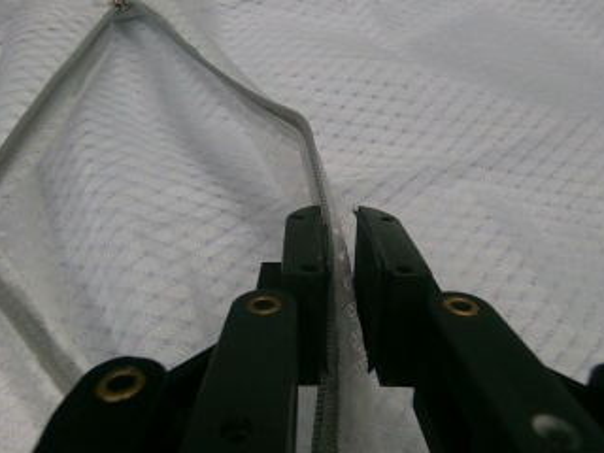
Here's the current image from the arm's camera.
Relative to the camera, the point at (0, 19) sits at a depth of 18.7 cm.
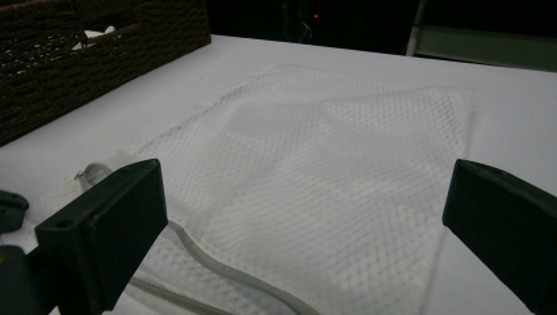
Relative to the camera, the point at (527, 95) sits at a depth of 32.5 cm.
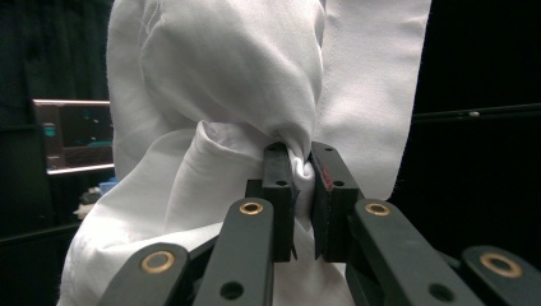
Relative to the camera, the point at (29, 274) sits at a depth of 125.7 cm.
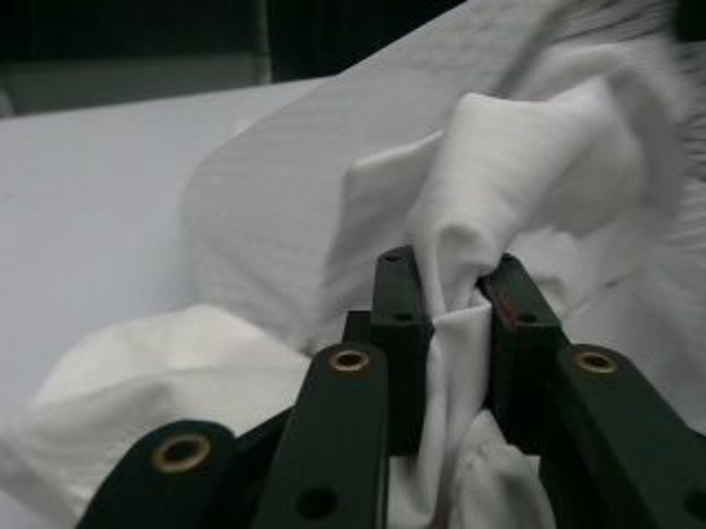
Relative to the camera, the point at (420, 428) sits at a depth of 8.1 cm.
